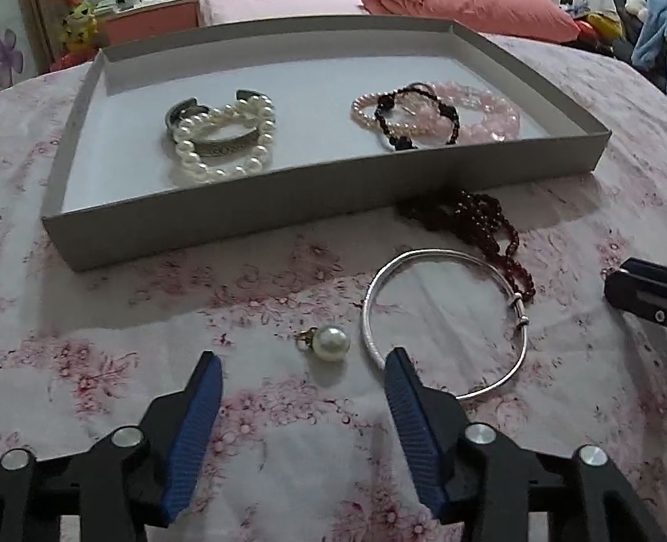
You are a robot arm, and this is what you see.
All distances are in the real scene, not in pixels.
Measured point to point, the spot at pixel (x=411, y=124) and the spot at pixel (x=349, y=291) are 13.0 centimetres apart.
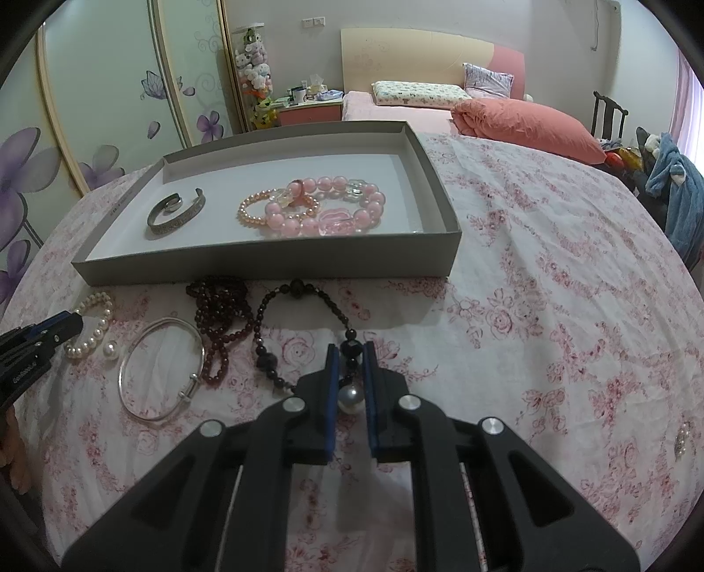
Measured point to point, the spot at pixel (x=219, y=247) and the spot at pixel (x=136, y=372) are 9.9 centimetres apart.
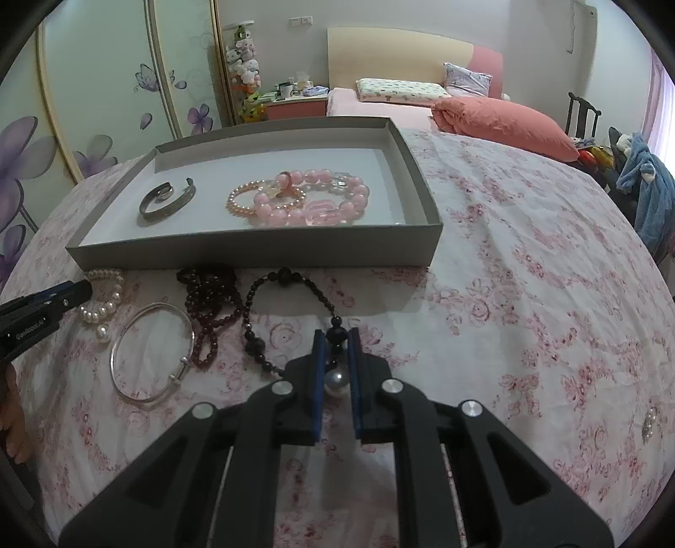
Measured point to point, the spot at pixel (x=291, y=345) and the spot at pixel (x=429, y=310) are 7.9 centimetres apart.
